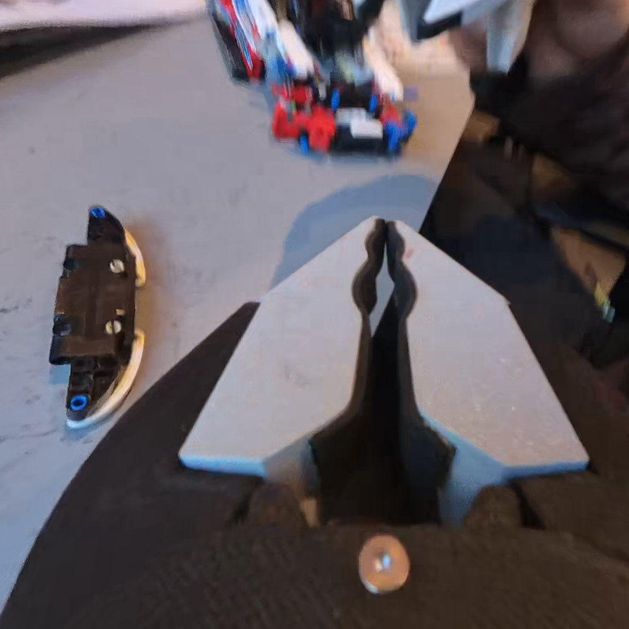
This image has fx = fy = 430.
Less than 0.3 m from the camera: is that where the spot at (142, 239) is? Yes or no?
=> yes
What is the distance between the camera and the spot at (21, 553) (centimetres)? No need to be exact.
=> approximately 16 cm
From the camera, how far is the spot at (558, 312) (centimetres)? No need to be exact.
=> approximately 34 cm
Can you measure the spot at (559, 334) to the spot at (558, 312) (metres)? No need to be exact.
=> approximately 0.02 m
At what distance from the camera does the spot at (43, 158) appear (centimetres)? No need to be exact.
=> approximately 26 cm
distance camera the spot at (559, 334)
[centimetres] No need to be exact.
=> approximately 33 cm
